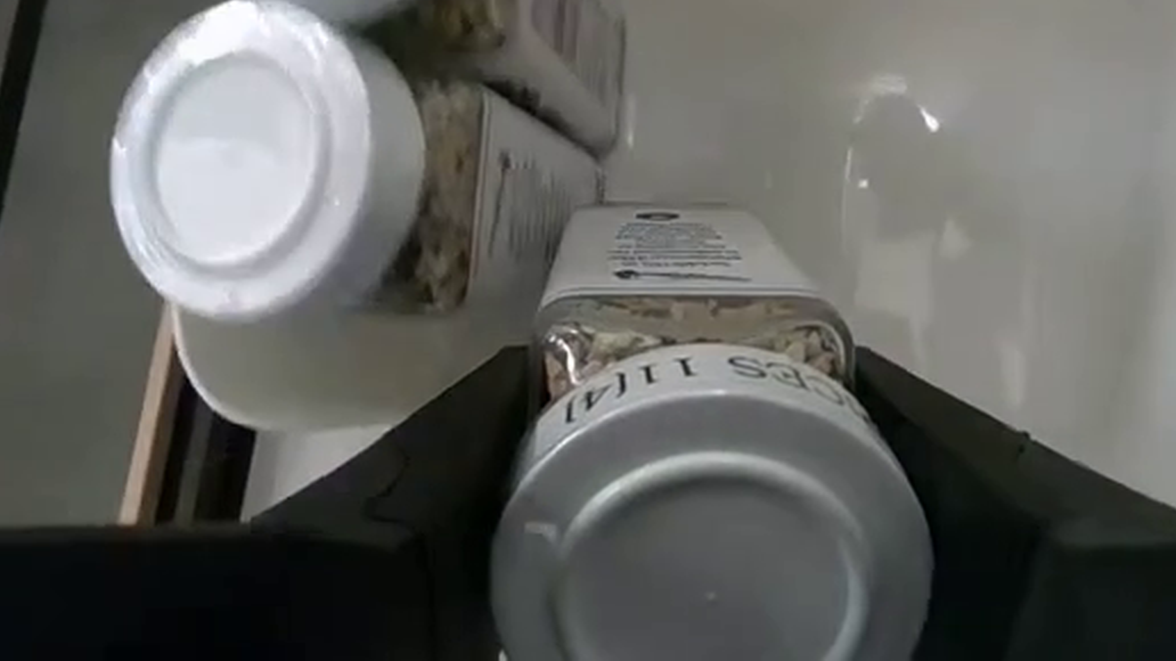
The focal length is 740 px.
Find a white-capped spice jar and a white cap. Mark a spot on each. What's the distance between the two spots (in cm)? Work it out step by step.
White-capped spice jar: at (678, 274), depth ≈ 9.7 cm
White cap: at (267, 135), depth ≈ 8.2 cm
Offset across the image ≈ 5.0 cm
Depth offset = 9.7 − 8.2 = 1.5 cm
Total distance = √(offset across the image² + depth offset²) = √(5.0² + 1.5²) = 5.2 cm
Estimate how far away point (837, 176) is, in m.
0.172
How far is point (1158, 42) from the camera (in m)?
0.159
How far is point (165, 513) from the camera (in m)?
0.210
